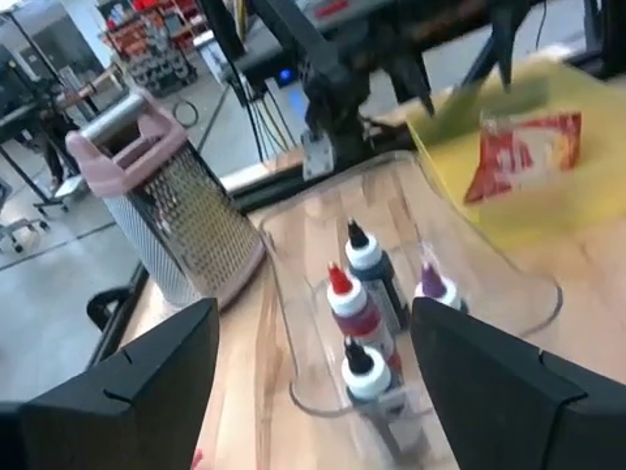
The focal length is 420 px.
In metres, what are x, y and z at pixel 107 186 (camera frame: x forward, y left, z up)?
(0.420, 0.212, 0.051)

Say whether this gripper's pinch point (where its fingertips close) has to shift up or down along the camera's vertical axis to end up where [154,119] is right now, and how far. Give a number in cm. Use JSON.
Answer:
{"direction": "up", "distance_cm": 15.2}

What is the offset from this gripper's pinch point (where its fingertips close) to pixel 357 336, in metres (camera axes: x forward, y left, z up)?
(0.218, -0.033, -0.058)

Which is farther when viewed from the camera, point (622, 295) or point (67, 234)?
point (67, 234)

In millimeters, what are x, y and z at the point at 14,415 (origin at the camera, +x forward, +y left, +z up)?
(33, 25, -15)

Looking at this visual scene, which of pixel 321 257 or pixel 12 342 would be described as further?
pixel 12 342

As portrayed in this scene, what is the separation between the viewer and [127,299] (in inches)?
23.32

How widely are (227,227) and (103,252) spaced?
282.2 centimetres

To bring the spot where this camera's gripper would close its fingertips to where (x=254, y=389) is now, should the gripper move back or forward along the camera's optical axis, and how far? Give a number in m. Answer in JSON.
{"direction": "forward", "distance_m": 0.293}

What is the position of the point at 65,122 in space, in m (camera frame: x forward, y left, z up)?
(4.065, 2.500, 1.142)

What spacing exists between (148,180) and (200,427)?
0.39 meters

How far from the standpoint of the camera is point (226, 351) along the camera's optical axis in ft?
1.50

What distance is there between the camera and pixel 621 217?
397mm

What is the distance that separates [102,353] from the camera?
0.52 meters

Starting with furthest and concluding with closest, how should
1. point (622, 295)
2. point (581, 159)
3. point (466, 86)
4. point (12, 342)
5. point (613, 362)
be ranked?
point (12, 342) → point (466, 86) → point (581, 159) → point (622, 295) → point (613, 362)

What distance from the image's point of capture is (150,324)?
55.0cm

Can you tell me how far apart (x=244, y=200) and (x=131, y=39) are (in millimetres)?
5059

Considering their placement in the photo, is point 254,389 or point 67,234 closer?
point 254,389

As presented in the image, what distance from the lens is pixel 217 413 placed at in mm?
398

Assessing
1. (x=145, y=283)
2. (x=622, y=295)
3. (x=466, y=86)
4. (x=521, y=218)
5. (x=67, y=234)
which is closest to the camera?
(x=622, y=295)

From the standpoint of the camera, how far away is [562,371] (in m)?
0.07

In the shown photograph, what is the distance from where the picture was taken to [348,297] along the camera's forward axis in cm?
31.2

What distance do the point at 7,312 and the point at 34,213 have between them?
5.553 feet

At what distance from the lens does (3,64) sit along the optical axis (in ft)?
11.12

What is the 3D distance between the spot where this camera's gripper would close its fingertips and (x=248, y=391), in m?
0.33

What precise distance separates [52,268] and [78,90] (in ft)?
7.03

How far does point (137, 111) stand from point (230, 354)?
0.29 m
